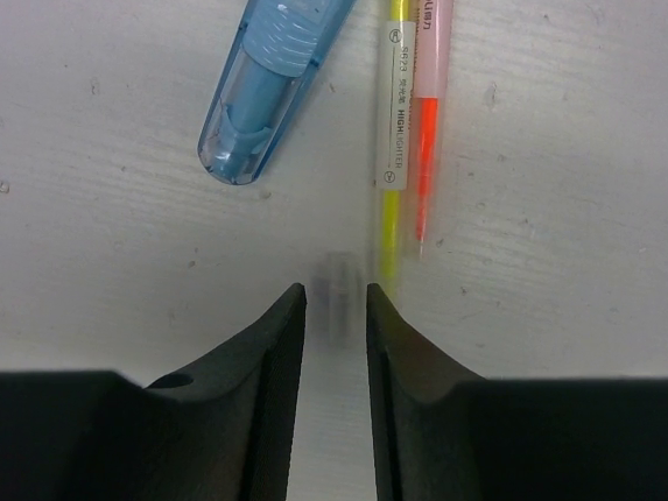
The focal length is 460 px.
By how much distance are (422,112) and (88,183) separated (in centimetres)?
11.0

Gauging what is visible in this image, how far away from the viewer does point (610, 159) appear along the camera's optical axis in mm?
142

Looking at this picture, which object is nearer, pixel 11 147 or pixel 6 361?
pixel 11 147

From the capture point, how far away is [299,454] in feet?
0.604

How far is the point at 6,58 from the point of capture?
0.140 m

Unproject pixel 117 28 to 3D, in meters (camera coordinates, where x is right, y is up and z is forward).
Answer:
(-0.064, 0.066, 0.136)

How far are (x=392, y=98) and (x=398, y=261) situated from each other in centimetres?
5.3

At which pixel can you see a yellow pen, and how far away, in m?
[392,135], 0.139 m

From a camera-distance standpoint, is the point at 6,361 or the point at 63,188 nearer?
the point at 63,188

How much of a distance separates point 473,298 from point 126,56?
0.137 meters

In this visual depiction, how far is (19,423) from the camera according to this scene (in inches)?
1.38

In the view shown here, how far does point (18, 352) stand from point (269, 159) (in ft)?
0.396

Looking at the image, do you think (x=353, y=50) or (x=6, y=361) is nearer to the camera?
(x=353, y=50)

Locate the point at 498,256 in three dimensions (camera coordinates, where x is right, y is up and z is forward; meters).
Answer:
(0.057, -0.002, 0.154)

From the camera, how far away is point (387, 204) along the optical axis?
0.147 meters

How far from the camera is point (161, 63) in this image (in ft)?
0.455

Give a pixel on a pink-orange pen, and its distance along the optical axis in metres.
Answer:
(431, 100), 0.134 metres

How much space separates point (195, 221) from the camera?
154 mm

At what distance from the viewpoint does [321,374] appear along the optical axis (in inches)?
6.75
